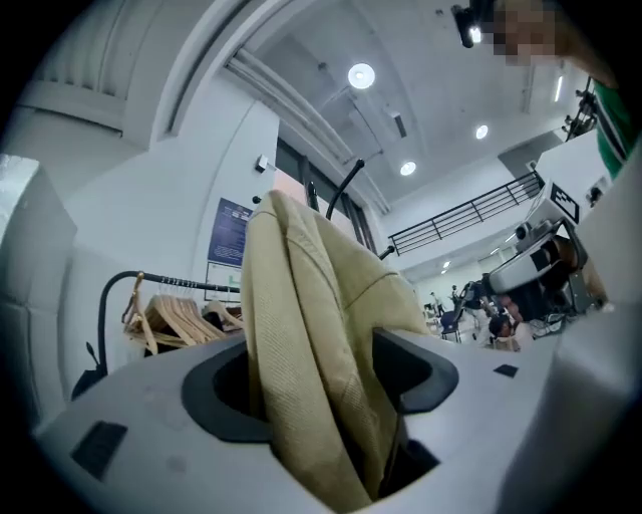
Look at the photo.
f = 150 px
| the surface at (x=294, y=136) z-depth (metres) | 2.48 |
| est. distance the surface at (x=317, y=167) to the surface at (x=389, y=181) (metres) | 2.87 |
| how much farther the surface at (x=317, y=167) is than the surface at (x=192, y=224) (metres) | 2.55 |
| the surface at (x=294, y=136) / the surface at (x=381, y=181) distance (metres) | 3.38 |
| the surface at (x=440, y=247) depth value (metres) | 4.09 |
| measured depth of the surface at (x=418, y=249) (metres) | 4.52 |
